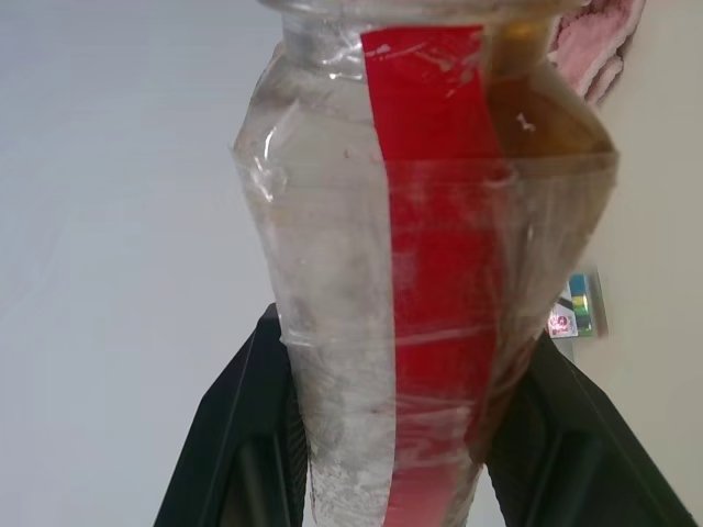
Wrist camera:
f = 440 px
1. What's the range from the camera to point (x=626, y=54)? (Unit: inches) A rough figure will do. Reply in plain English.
About 15 inches from the camera.
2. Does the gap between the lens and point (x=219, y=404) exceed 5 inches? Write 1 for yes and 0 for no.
0
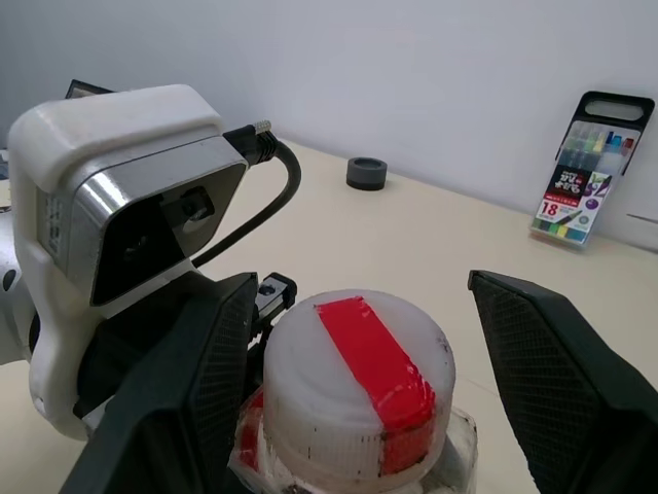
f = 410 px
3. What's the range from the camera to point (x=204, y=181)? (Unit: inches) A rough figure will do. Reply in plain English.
About 4 inches from the camera.
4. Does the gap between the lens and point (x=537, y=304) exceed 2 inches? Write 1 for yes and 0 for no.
1
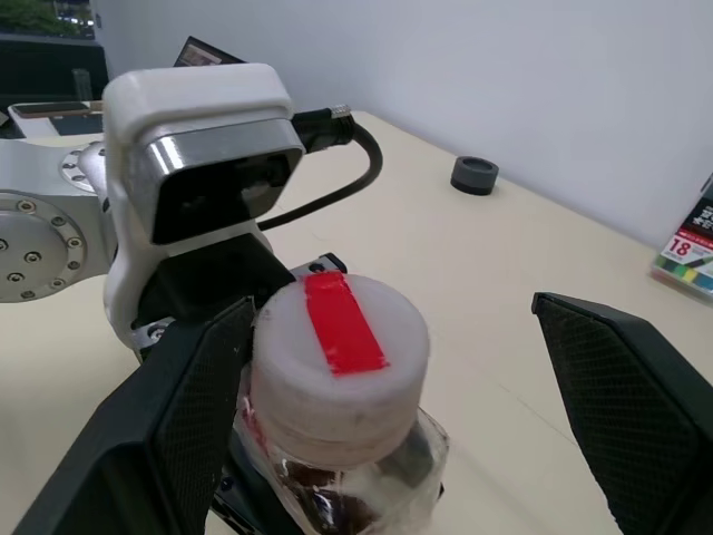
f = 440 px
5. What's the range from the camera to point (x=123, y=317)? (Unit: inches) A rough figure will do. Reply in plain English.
About 7 inches from the camera.
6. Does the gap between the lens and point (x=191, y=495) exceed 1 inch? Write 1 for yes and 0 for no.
1
